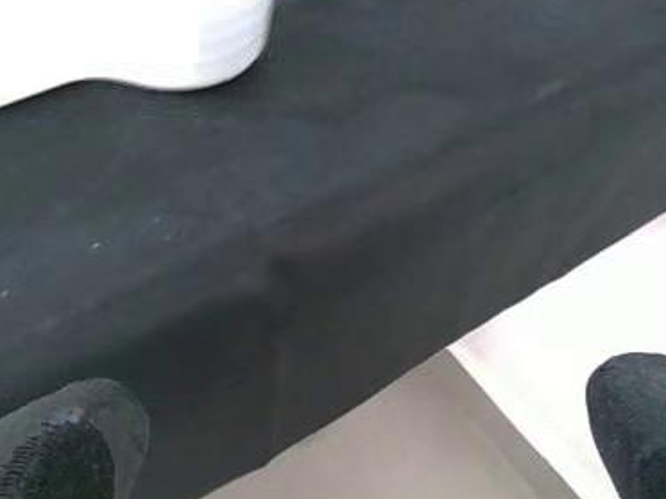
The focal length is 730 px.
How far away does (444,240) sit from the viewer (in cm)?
30.3

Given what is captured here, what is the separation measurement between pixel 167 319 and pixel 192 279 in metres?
0.015

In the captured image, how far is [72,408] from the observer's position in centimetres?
8.4

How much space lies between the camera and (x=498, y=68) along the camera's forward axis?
0.310 meters

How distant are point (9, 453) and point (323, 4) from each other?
10.76 inches

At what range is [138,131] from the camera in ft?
0.819

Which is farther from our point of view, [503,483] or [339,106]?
[503,483]

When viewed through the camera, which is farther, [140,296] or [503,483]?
[503,483]

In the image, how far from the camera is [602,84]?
0.325 metres

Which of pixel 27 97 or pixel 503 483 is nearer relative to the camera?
pixel 27 97

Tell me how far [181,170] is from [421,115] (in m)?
0.097

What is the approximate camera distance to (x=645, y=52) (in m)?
0.339

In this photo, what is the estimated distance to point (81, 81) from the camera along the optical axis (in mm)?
260

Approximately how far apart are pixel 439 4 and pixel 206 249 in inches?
6.57

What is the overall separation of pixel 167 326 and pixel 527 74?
0.184 meters

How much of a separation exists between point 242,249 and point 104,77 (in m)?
0.083

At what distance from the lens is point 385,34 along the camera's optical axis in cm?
31.0

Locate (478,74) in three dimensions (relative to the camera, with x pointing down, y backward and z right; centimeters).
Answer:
(-7.1, -30.6, 5.9)

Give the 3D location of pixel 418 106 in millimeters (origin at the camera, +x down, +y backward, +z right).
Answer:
(-55, -288, 33)

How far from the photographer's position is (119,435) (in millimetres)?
90

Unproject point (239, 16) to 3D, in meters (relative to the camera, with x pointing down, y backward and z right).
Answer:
(-0.078, -0.254, -0.032)
